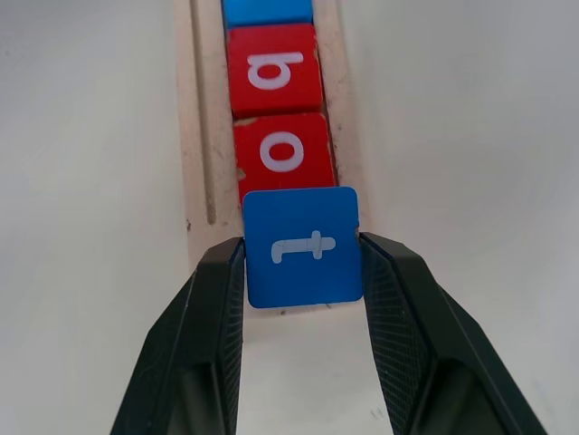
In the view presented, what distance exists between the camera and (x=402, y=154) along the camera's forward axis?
5.28 inches

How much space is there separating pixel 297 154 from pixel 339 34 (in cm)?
5.2

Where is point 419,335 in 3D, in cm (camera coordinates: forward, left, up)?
(6.1, -2.3, -2.1)

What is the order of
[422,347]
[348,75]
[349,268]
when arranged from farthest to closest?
[348,75] → [349,268] → [422,347]

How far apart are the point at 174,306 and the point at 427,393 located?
0.159 ft

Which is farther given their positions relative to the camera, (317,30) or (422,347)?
(317,30)

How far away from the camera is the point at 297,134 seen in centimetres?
11.4

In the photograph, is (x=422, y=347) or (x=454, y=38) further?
(x=454, y=38)

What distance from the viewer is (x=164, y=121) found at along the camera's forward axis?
0.142m

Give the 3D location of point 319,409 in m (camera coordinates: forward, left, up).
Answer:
(0.106, -0.011, -0.058)

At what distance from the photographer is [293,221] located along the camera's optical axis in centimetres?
9.6

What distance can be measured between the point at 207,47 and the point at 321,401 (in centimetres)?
12.3

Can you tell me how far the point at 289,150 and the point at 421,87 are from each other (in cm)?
6.5

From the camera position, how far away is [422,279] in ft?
0.227

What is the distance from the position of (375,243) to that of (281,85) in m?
0.062

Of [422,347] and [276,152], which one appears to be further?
[276,152]

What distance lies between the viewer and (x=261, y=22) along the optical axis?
0.121 metres

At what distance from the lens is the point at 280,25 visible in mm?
121

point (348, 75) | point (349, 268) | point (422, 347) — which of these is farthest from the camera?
point (348, 75)

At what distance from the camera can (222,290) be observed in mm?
70

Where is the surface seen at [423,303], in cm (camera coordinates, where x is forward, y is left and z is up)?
(6.5, -2.5, -1.6)

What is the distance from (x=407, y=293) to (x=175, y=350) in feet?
0.140

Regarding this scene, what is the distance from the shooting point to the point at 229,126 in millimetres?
120
